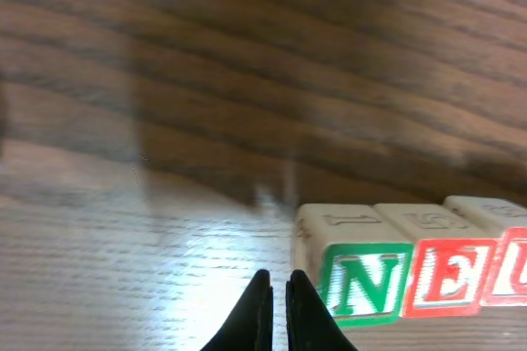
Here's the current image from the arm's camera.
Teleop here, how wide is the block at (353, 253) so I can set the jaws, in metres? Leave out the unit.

0.038

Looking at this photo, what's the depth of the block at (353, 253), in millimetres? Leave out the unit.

91

